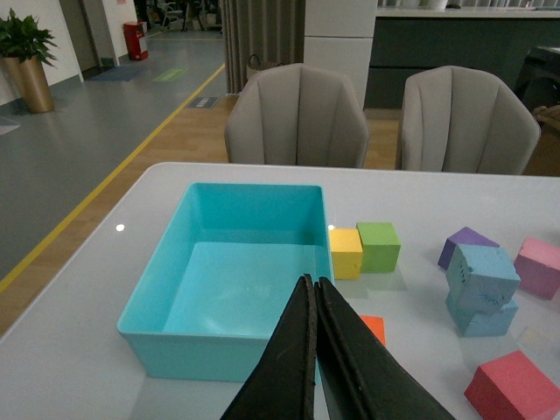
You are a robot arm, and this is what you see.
what is distance of the point at (374, 384) to the camera
Answer:
About 6.1 centimetres
Roughly how far is the point at (421, 99) from the point at (287, 262) in the actual scene?
Answer:
About 69.7 centimetres
What's the camera's distance to the point at (287, 262)?
Answer:
About 58.9 centimetres
the depth at the point at (230, 248)?
Answer:
About 62.1 centimetres
From the camera, how far is the point at (428, 129)?
Answer:
About 101.0 centimetres
Is the point at (530, 297) set back farther from the camera than the point at (421, 99)?
Answer:
No
Find the depth of the point at (201, 256).
Answer:
About 60.4 centimetres
What is the direct line distance between the point at (530, 297) and the point at (428, 129)?
Answer:
About 61.0 centimetres
